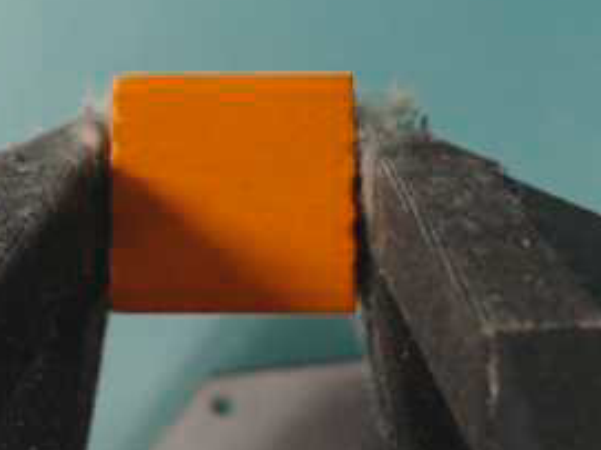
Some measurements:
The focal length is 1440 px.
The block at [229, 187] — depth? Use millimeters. 141 millimeters
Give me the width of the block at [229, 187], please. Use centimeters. 2.4 centimeters
